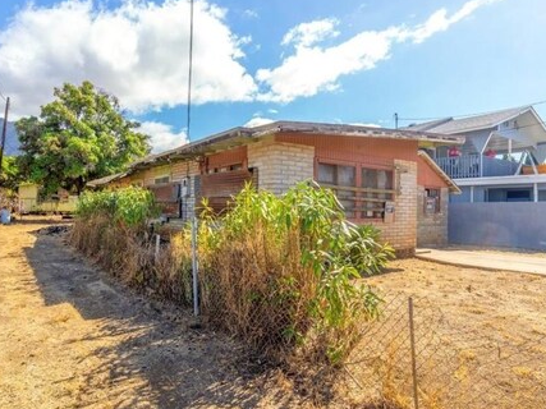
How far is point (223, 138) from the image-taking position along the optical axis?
24.6ft

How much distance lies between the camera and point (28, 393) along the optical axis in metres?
2.85

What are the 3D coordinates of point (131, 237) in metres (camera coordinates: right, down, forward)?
(-3.17, 0.72, 7.68)

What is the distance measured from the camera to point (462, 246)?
46.7 feet

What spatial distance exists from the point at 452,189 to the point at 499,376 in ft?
42.4

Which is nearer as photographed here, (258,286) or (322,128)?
(258,286)

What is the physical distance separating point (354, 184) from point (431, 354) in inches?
214

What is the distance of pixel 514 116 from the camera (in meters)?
19.9

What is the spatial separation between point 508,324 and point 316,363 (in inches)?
116

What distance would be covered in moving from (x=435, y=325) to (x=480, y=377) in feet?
4.60

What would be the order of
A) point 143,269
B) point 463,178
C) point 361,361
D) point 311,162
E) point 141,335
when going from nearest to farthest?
point 361,361, point 141,335, point 143,269, point 311,162, point 463,178

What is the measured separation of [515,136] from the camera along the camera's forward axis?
69.4 ft

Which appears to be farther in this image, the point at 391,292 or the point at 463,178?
the point at 463,178

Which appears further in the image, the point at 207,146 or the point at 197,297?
the point at 207,146

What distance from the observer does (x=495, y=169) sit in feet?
64.9

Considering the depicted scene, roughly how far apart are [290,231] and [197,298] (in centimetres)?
205

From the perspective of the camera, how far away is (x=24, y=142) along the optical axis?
953 inches

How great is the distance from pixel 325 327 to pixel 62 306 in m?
4.37

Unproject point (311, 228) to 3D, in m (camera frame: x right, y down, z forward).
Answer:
(0.35, 0.23, 3.57)

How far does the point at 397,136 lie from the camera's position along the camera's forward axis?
870cm

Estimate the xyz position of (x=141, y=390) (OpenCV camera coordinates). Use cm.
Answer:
(-115, 162, 298)

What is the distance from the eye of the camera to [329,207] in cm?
370

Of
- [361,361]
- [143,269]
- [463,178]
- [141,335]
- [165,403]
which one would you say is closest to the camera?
[165,403]
